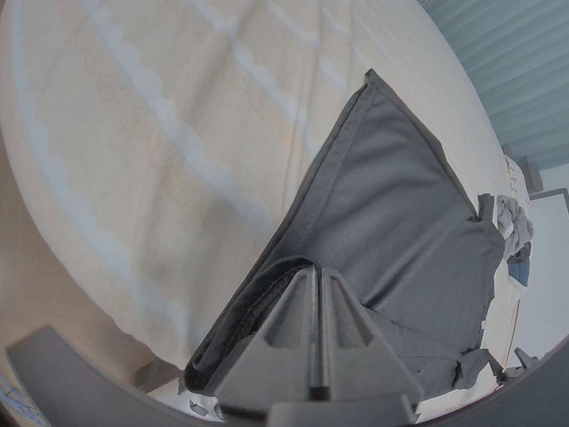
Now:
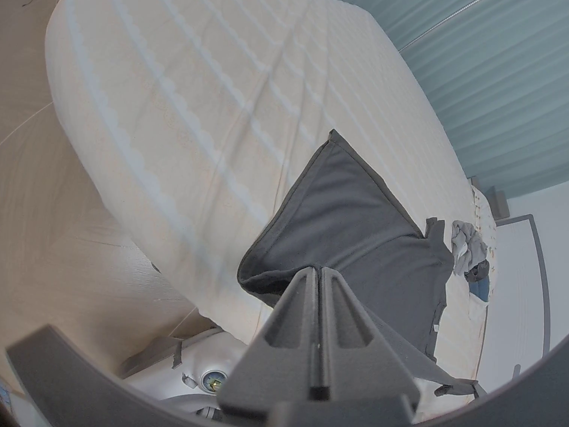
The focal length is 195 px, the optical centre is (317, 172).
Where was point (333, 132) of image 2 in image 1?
[371, 73]
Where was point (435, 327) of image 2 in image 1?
[483, 323]
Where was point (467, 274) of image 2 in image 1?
[511, 257]
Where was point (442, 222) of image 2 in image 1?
[492, 199]
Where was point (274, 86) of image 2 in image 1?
[274, 7]
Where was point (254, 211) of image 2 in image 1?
[243, 210]
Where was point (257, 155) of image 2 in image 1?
[246, 104]
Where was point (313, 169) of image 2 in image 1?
[348, 127]
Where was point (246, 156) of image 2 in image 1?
[224, 105]
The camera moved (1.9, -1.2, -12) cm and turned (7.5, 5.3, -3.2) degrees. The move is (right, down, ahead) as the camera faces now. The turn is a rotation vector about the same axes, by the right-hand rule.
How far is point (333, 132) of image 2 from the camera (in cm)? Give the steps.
In image 1: (371, 73)
Lens distortion: too large to triangulate
Depth by eye ≈ 34.6 cm
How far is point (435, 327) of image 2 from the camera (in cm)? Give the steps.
In image 1: (483, 323)
Lens distortion: too large to triangulate
Depth by eye ≈ 41.0 cm
